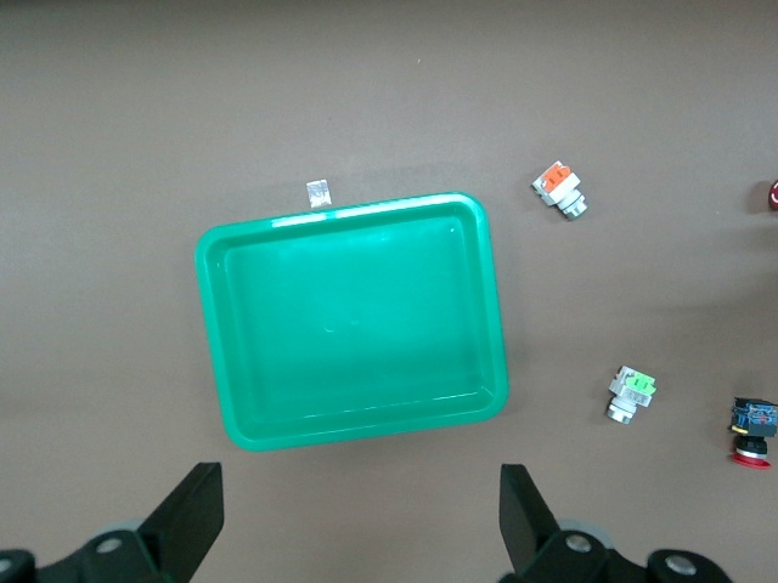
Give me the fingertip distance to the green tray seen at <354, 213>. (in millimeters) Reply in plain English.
The separation between the fingertips and the green tray seen at <354, 213> measures 394 millimeters.
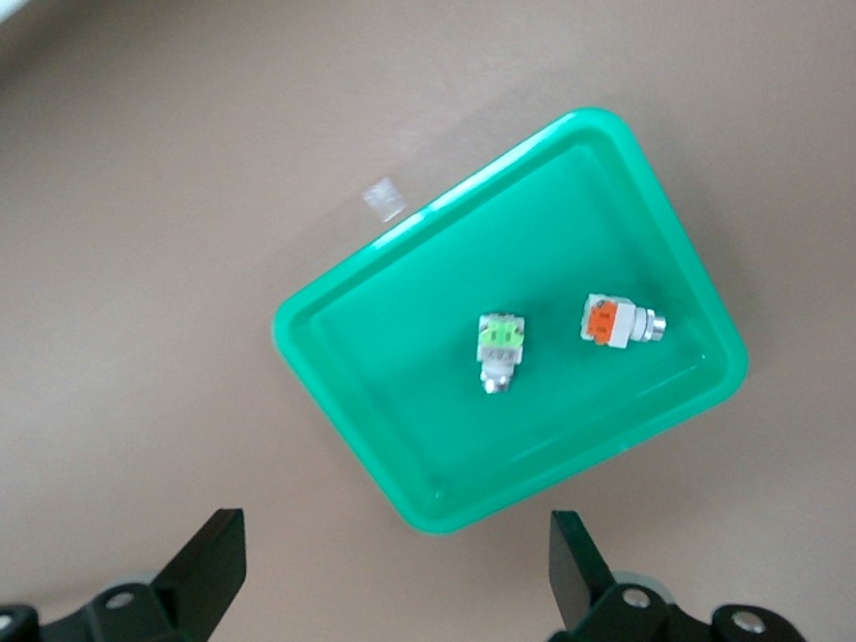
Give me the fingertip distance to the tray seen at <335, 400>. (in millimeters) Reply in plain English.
The separation between the fingertips and the tray seen at <335, 400> measures 304 millimeters.
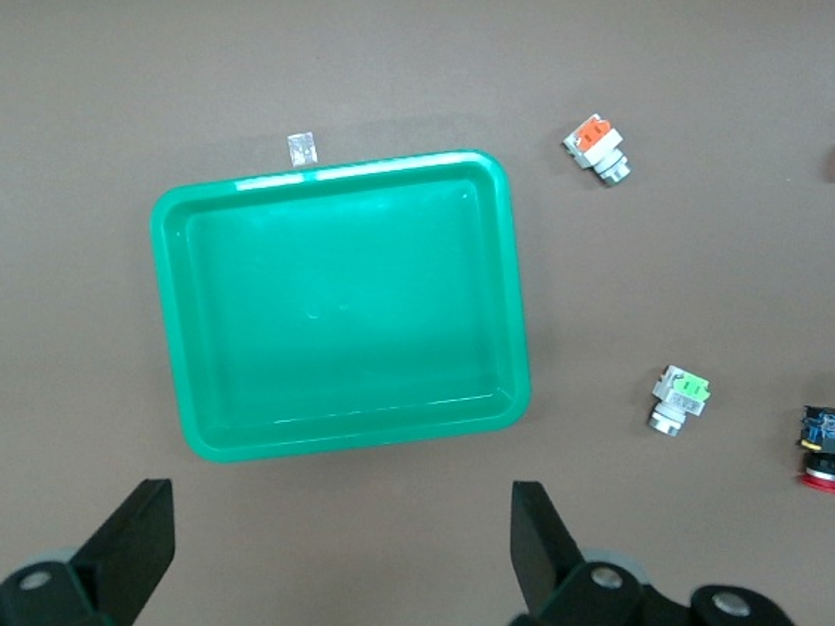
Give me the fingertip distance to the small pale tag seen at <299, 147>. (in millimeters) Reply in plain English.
The separation between the fingertips and the small pale tag seen at <299, 147> measures 431 millimeters.
